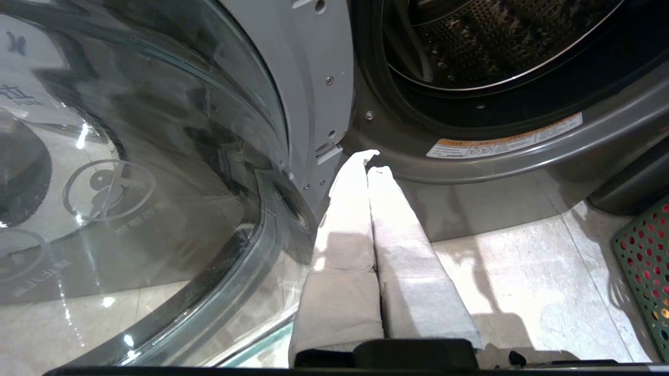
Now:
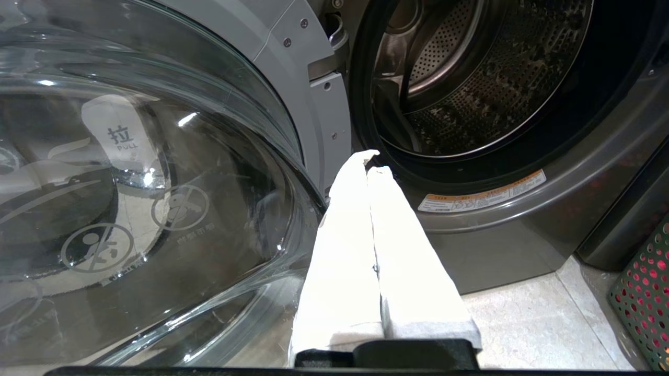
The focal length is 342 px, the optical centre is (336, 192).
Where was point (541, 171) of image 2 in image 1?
[579, 114]
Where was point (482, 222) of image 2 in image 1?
[499, 171]
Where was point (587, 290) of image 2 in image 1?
[591, 233]
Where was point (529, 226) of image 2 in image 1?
[548, 171]
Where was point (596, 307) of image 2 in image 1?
[597, 251]
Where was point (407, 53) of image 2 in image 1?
out of view
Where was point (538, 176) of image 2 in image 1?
[574, 119]
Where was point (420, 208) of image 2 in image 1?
[429, 154]
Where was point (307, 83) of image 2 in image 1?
[287, 4]
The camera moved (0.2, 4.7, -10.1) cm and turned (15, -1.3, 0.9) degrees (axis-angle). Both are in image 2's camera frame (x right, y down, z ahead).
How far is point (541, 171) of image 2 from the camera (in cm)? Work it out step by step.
In image 1: (579, 114)
Lens distortion: small
Without the rotation = (579, 114) rotated by (-15, 1.3, -0.9) degrees = (584, 201)
Shift in x = 584 - 541 = 43 px
Pixels from centre = 584 - 336 = 248 px
Depth = (focal length × move right - pixels from centre × move ahead) / shift = (342 × 0.2 - 248 × (-10.1)) / 43 = (68.4 - (-2504.8)) / 43 = 2573.2 / 43 = 59.8 cm
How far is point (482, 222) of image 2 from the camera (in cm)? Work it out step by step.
In image 1: (499, 171)
Lens distortion: small
Without the rotation = (499, 171) rotated by (-15, 1.3, -0.9) degrees = (512, 259)
Shift in y = 259 - 222 = 37 px
Pixels from centre = 259 - 192 = 67 px
Depth = (focal length × move down - pixels from centre × move ahead) / shift = (342 × 4.7 - 67 × (-10.1)) / 37 = (1607.4 - (-676.7)) / 37 = 2284.1 / 37 = 61.7 cm
